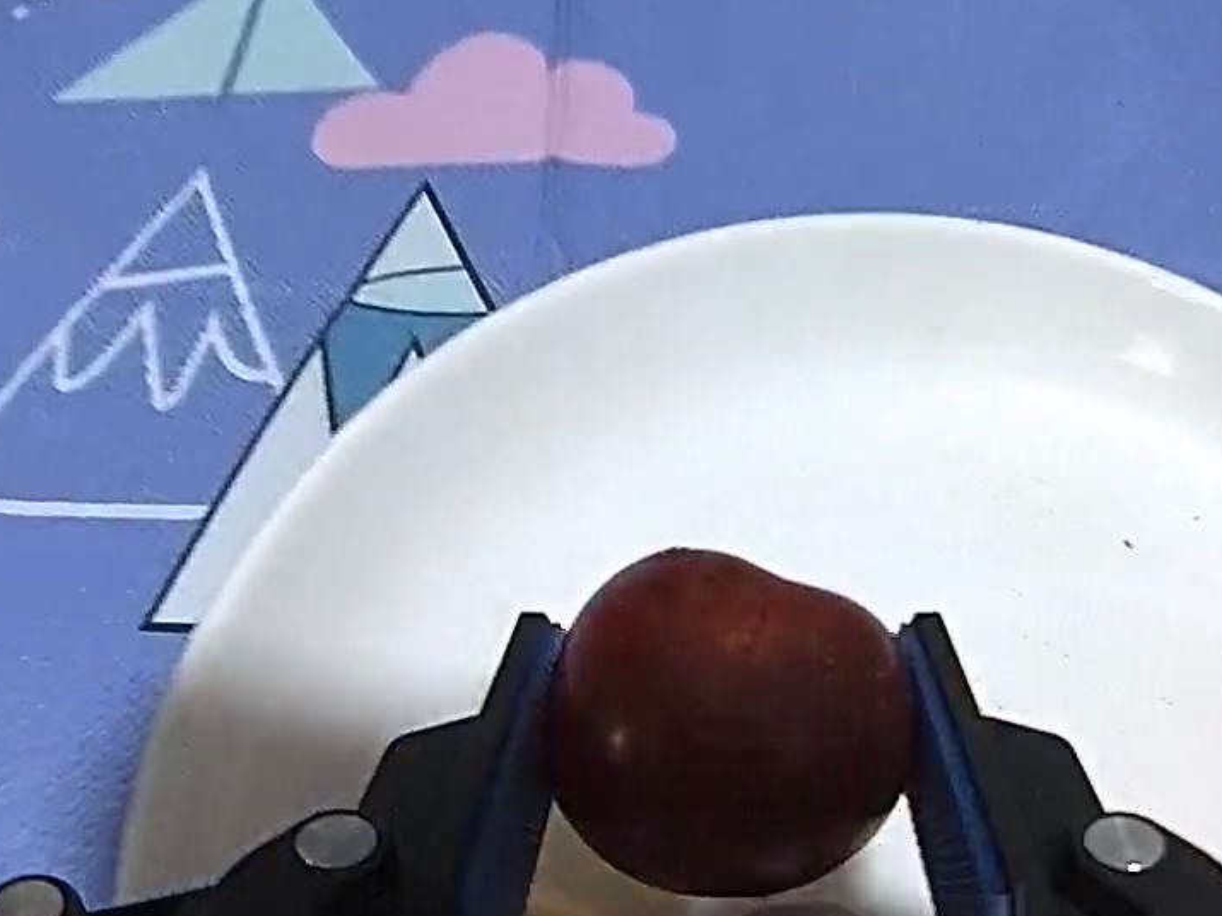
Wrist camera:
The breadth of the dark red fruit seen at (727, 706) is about four centimetres.
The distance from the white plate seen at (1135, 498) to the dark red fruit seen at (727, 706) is thirteen centimetres.
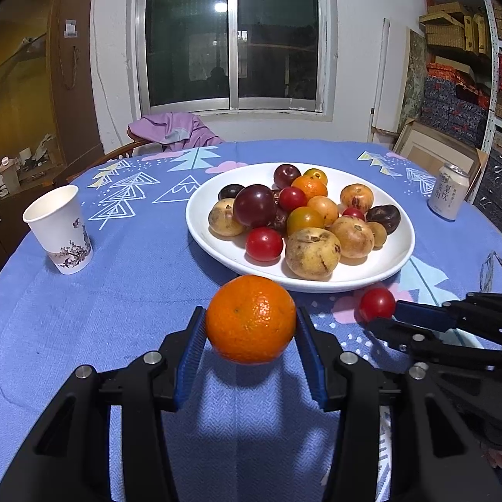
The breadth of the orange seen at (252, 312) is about four centimetres.
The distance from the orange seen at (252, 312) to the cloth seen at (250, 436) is nine centimetres.
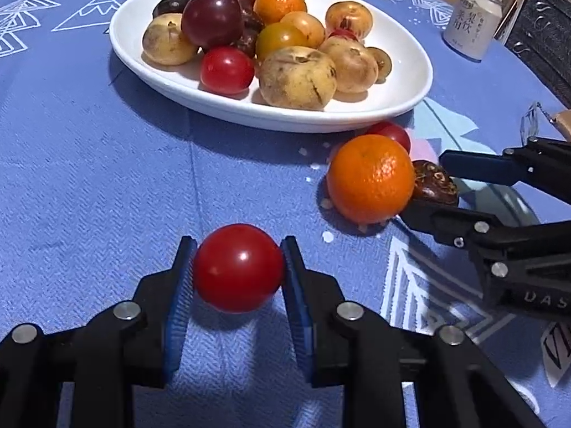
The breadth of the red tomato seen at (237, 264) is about three centimetres.
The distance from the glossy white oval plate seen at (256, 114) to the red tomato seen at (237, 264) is nine centimetres.
